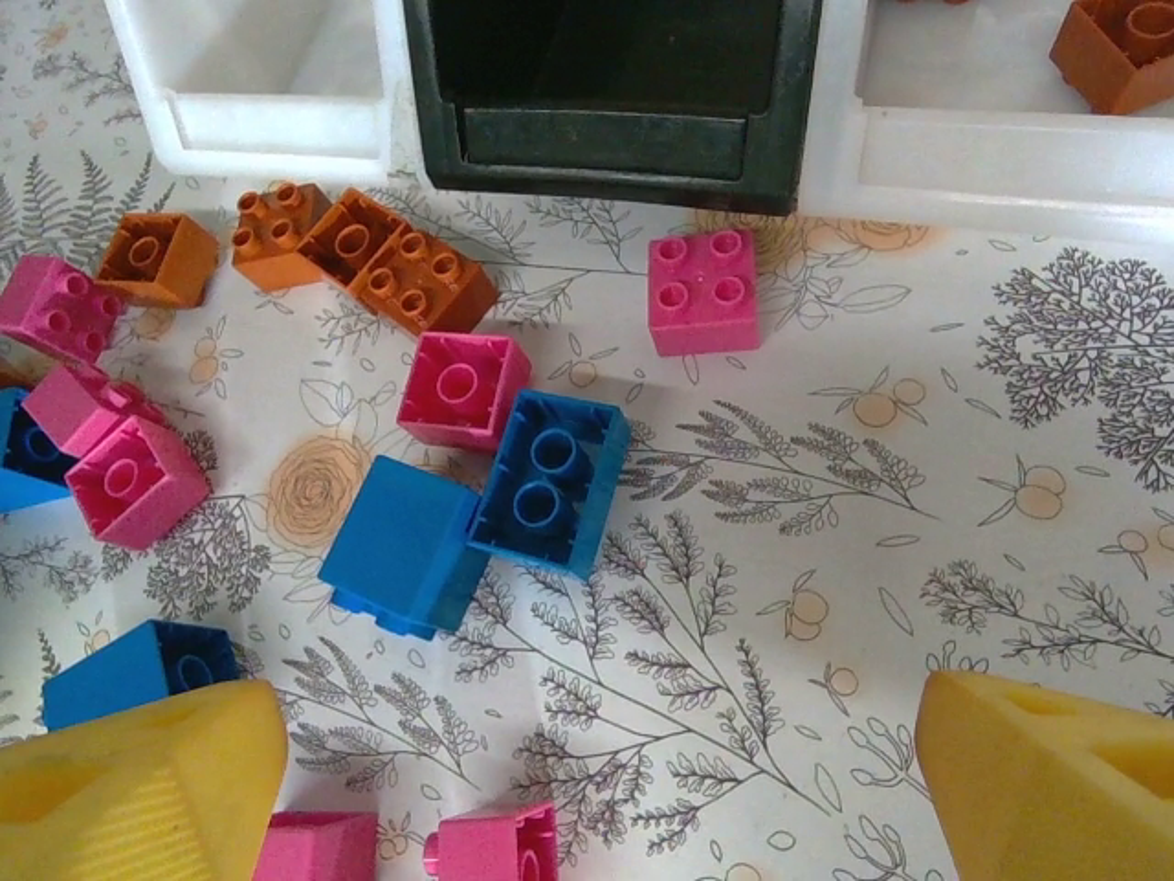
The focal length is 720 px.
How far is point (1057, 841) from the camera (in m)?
0.068
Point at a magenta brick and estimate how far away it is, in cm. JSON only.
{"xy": [466, 377], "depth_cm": 22.2}
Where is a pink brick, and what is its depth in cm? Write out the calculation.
Pixel: (703, 301)
Edges: (697, 236), (706, 351)
Span in the image = √((706 − 697)² + (351 − 236)²) = 115 px
Real span ≈ 3.5 cm
Depth = focal length × real span ÷ span in the image = 720 × 3.5 ÷ 115 = 21.9 cm
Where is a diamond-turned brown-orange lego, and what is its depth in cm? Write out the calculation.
Pixel: (160, 257)
Edges: (112, 240), (208, 280)
Span in the image = √((208 − 112)² + (280 − 240)²) = 104 px
Real span ≈ 3.9 cm
Depth = focal length × real span ÷ span in the image = 720 × 3.9 ÷ 104 = 27.0 cm
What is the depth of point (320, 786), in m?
0.207
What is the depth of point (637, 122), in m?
0.208
